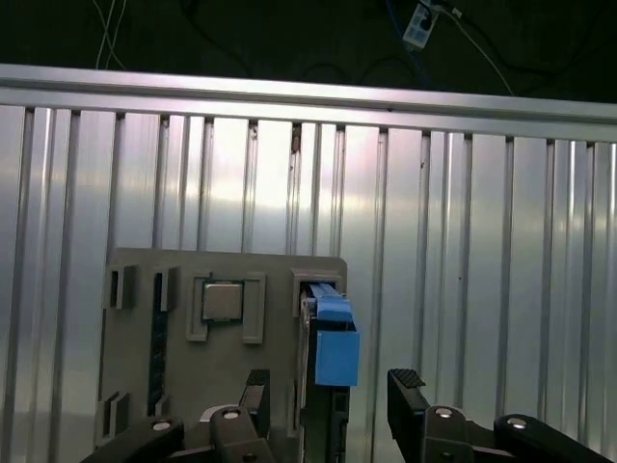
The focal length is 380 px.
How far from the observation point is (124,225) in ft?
1.122

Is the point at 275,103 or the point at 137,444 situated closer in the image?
the point at 137,444

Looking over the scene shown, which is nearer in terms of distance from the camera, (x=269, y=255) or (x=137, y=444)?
(x=137, y=444)

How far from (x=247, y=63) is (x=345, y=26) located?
0.332 metres

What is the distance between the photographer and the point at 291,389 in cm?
33.0

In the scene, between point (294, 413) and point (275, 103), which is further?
point (275, 103)

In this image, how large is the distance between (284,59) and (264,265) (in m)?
1.029

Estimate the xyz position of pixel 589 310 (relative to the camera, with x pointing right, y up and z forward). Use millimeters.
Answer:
(267, -70, 356)

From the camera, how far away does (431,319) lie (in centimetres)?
35.0

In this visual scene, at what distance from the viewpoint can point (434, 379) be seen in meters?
0.348

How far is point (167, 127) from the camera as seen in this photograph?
13.87 inches

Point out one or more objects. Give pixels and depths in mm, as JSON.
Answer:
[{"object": "chip", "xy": [222, 302], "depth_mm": 325}, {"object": "blue rail", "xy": [335, 347], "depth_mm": 185}]

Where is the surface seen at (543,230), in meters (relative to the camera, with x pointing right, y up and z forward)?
(0.223, 0.005, 0.357)

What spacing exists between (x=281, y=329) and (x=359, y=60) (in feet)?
3.577

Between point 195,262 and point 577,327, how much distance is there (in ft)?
1.174

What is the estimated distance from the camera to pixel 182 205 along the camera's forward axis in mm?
346

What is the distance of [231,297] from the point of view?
32.6cm

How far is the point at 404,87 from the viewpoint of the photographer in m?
1.209
